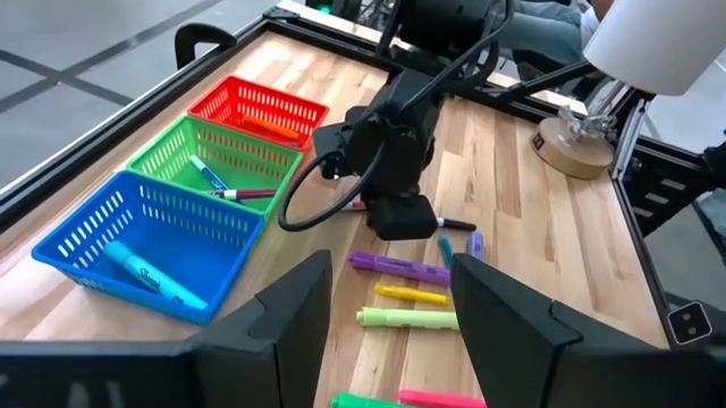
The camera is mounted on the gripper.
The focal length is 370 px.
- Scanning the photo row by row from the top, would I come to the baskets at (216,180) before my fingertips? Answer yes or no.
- yes
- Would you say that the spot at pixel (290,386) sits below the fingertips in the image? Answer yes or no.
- yes
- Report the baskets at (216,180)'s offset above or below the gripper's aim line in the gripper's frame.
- down by 6.5 cm
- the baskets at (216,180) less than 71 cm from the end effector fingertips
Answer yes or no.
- yes
